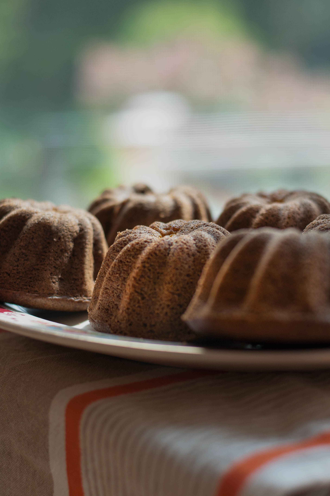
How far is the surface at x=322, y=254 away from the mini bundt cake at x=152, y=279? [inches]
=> 3.6 inches
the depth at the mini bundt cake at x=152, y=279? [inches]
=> 15.2 inches
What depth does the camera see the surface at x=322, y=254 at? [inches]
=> 13.9 inches
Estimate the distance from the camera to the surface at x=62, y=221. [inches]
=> 17.7 inches
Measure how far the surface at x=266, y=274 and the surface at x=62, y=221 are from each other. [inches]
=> 6.1 inches
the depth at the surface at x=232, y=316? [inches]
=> 13.7 inches
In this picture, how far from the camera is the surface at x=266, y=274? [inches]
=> 13.9 inches
